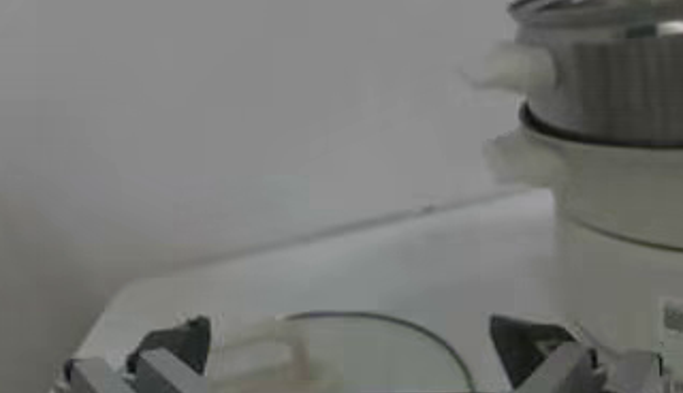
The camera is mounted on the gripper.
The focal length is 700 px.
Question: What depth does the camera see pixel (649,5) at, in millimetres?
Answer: approx. 326 millimetres

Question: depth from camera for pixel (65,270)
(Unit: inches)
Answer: approx. 30.7 inches

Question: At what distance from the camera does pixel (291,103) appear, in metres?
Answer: approx. 0.734 metres

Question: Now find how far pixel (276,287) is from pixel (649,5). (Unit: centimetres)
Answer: approx. 43.4 centimetres

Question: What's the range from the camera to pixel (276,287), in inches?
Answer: approx. 26.2 inches

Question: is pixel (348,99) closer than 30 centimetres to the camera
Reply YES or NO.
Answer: NO

